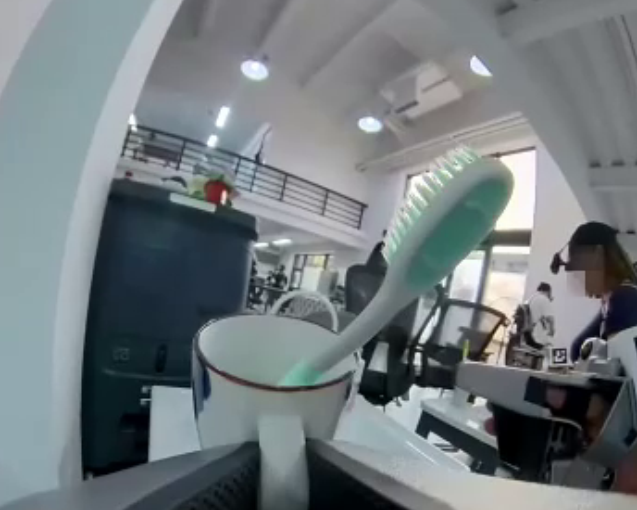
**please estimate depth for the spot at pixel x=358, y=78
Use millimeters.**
Somewhere near 5592 millimeters.

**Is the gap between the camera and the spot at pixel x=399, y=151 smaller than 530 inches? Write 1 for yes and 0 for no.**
1

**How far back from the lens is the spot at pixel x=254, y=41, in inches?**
190.9 inches.

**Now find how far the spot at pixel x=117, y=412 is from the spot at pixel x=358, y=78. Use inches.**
I'd say 262.5 inches.

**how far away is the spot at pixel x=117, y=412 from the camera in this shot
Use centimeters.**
The camera is 60.7 centimeters from the spot at pixel x=117, y=412.

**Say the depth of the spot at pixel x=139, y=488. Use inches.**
About 2.0 inches from the camera.

